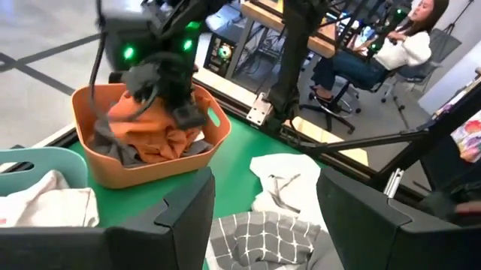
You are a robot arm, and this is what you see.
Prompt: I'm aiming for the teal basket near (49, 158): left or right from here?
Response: left

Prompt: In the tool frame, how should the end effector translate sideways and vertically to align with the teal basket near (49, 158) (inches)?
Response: left: 11.5 inches and down: 3.7 inches

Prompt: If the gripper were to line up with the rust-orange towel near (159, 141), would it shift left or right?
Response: left

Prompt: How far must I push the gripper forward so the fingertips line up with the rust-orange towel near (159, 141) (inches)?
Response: 12.5 inches

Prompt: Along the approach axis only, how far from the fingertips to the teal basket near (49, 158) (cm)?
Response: 22.1 centimetres

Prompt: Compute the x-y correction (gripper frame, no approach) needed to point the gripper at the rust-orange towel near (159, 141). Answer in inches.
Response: left: 6.4 inches and down: 4.1 inches

